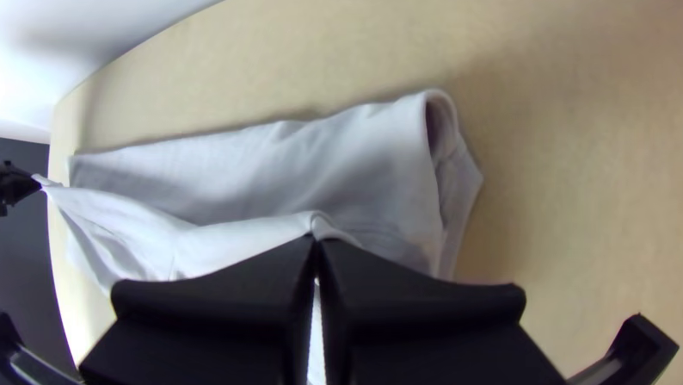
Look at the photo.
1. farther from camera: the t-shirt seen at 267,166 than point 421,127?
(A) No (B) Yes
(B)
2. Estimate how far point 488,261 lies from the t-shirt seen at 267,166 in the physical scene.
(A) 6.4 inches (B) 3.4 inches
(A)
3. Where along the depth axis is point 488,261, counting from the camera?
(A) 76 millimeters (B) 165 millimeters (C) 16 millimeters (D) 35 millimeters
(B)
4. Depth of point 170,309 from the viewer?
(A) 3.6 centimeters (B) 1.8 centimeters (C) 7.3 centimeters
(A)
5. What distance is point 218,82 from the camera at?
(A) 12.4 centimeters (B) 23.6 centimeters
(B)
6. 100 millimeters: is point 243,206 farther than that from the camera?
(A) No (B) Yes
(B)
